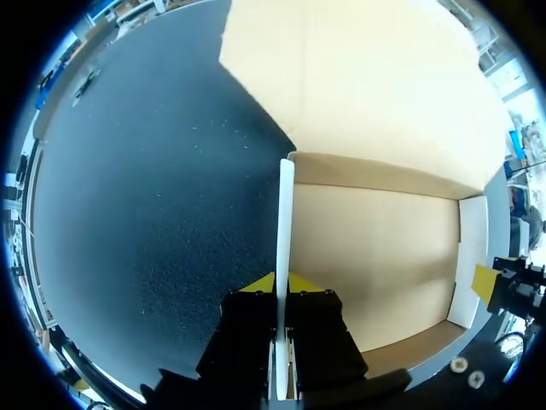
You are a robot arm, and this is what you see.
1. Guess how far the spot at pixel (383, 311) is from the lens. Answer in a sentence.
The camera sees the spot at pixel (383, 311) at a depth of 0.114 meters.
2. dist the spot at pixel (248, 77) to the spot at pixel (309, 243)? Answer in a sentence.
The segment joining the spot at pixel (248, 77) and the spot at pixel (309, 243) has a length of 0.145 meters.
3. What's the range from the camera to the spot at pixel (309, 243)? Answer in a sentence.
From the viewpoint of this photo, the spot at pixel (309, 243) is 0.114 meters away.
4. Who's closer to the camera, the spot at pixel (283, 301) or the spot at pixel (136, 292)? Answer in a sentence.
In this photo, of the spot at pixel (283, 301) and the spot at pixel (136, 292), the one closer to the camera is the spot at pixel (283, 301).
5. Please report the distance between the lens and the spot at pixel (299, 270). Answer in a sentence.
Measured from the camera, the spot at pixel (299, 270) is 0.112 meters away.
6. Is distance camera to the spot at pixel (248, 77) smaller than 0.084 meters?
No.
